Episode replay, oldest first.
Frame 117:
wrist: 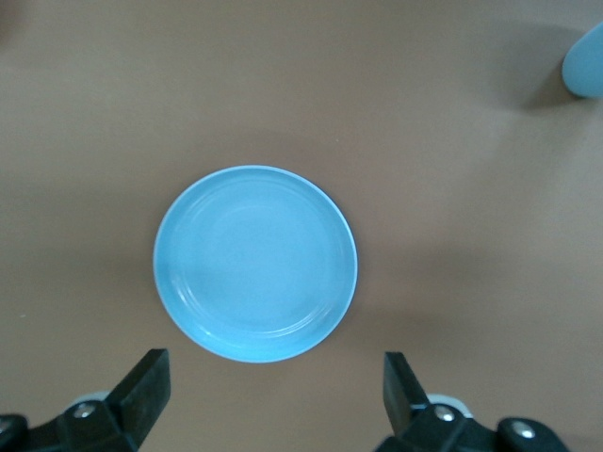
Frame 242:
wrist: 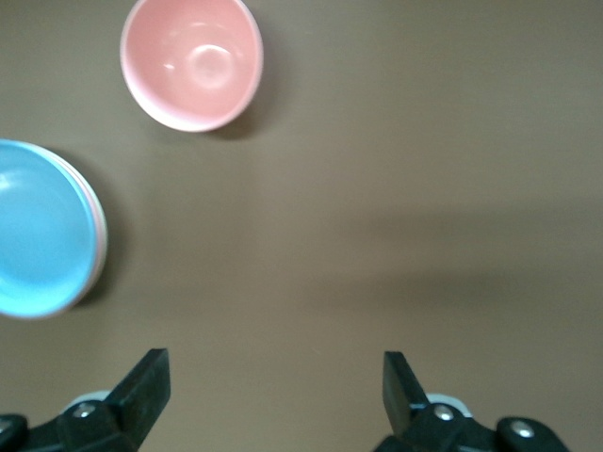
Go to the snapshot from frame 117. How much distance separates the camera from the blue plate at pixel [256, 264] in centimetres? 37.4 centimetres
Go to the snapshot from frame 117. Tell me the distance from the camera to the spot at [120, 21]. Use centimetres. 33.9 centimetres
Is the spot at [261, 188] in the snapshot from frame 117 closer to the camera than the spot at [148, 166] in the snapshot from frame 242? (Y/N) Y
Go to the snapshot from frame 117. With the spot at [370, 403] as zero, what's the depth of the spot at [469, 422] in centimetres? -30.1 centimetres
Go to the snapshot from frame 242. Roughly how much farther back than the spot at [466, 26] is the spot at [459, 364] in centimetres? 6.3 centimetres
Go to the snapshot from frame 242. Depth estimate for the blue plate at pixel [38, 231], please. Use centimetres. 42.5 centimetres
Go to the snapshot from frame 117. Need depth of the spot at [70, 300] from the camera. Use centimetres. 38.8 centimetres
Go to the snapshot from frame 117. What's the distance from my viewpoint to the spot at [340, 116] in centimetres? 35.1 centimetres
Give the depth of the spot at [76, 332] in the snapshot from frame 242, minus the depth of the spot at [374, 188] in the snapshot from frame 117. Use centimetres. 10.4 centimetres
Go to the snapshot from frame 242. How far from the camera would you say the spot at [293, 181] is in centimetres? 40.7 centimetres
